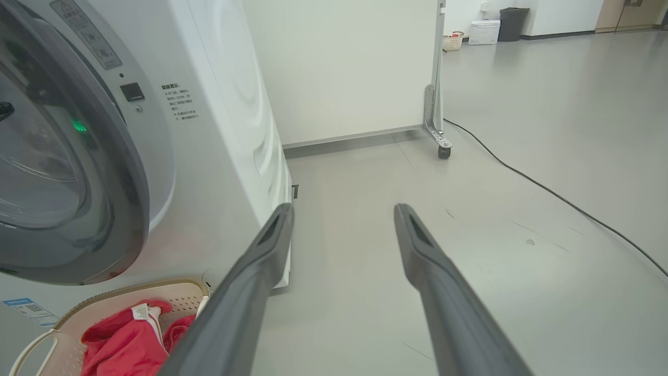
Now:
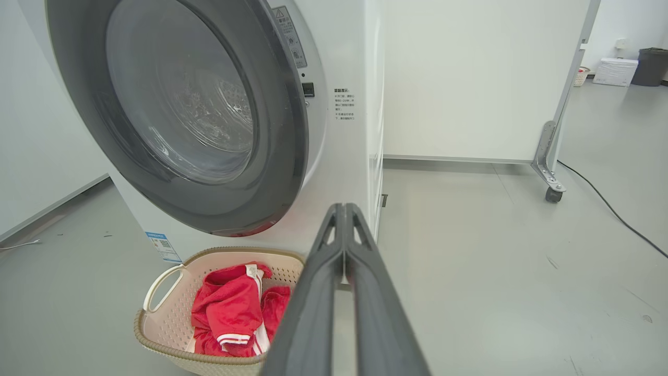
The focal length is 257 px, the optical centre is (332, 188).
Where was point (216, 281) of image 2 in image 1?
[102, 336]
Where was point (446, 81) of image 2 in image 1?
[329, 60]
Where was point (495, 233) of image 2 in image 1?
[400, 198]
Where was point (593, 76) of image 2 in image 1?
[467, 39]
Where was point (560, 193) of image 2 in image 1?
[449, 149]
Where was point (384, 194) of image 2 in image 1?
[294, 185]
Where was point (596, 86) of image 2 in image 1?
[471, 47]
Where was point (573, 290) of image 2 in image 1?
[469, 234]
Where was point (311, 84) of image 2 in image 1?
[135, 85]
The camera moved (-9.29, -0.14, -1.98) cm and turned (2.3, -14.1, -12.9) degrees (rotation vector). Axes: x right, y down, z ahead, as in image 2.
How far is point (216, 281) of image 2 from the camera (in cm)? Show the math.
In image 1: (102, 336)
Lens distortion: too large to triangulate
Depth by eye ≈ 50.6 cm
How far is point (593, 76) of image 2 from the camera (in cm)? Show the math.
In image 1: (467, 39)
Lens distortion: too large to triangulate
Depth by eye ≈ 212.3 cm
